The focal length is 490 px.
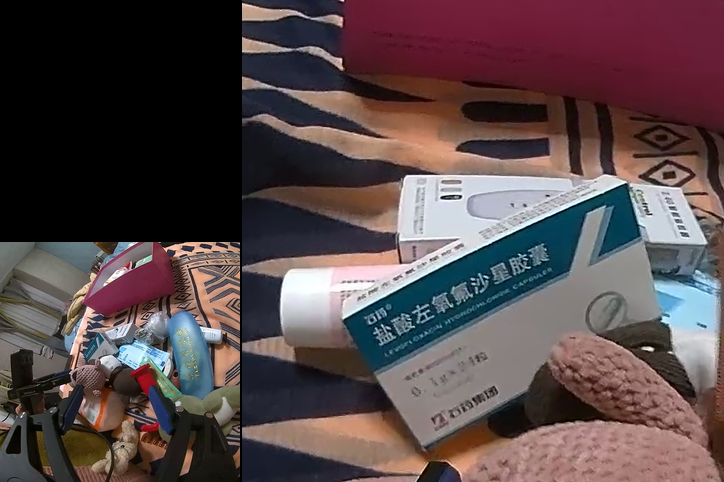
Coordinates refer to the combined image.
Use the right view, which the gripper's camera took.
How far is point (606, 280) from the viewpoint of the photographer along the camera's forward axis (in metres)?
0.19

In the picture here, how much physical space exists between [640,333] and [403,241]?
0.10 m

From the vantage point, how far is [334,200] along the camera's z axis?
234mm

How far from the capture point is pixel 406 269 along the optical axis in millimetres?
178

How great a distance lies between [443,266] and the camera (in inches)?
6.66

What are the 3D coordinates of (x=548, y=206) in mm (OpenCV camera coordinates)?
(24, -13, 182)

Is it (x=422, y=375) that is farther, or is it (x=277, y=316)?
(x=277, y=316)

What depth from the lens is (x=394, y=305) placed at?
16.7 centimetres

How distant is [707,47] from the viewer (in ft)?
0.85

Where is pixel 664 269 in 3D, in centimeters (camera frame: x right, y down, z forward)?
(8.8, 1.3, 22.5)

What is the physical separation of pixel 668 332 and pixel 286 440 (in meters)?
0.17

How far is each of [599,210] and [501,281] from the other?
4.5cm

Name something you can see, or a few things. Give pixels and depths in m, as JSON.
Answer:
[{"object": "white carton", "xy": [474, 208], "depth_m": 0.218}, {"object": "magenta box", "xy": [553, 16], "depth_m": 0.254}, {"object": "pink tube", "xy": [316, 307], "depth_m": 0.185}, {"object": "teal-and-white medicine box", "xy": [506, 307], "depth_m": 0.178}]

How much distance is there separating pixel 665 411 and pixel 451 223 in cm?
12.2

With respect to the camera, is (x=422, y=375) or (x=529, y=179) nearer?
(x=422, y=375)

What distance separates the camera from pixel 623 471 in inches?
4.27

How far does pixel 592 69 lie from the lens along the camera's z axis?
0.29 meters

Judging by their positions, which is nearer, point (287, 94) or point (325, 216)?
point (325, 216)
